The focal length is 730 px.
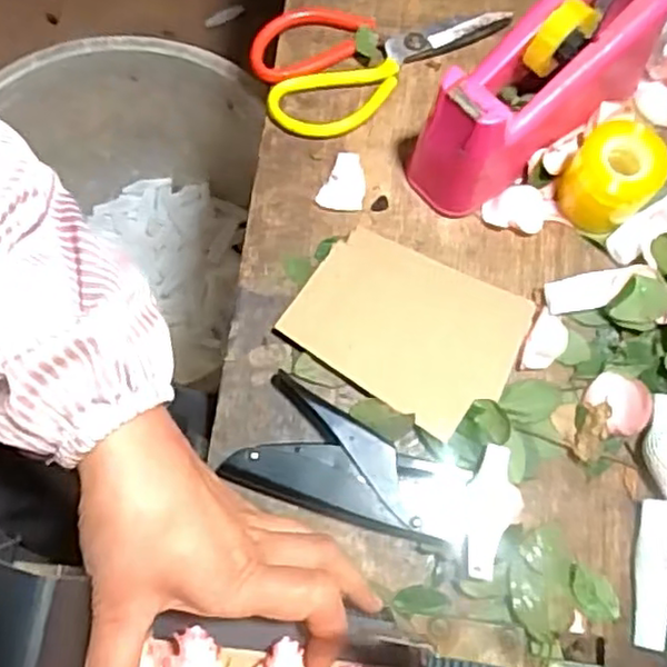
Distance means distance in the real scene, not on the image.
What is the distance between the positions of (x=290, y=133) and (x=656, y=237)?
0.278m

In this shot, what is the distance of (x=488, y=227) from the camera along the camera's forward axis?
529 millimetres

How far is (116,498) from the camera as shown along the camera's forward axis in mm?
324

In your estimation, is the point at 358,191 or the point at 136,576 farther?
the point at 358,191

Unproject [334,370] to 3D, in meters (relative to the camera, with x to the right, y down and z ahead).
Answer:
(0.001, 0.025, 0.493)

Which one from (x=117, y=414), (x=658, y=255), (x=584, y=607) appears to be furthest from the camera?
(x=658, y=255)

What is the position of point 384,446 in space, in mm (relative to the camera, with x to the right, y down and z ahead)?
(33, 72, 471)

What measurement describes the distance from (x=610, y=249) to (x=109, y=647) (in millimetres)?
408

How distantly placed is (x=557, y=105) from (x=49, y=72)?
33.88 inches

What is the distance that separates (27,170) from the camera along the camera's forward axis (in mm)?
339

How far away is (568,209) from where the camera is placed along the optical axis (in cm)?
52.9

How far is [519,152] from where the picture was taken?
1.667 feet

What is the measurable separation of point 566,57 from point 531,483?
286 millimetres

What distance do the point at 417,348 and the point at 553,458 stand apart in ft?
0.382

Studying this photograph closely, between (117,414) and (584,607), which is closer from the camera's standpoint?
(117,414)

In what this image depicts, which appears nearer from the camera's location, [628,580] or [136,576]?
[136,576]

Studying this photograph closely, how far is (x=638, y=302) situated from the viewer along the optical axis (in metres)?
0.498

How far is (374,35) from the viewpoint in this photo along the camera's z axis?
1.859 ft

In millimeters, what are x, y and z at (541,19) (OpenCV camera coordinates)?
(139, -209, 475)

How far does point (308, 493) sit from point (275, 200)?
209 mm

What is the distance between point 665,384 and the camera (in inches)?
19.11

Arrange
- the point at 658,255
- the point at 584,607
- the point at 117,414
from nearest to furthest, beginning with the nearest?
the point at 117,414 → the point at 584,607 → the point at 658,255

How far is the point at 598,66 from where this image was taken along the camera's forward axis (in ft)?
1.578
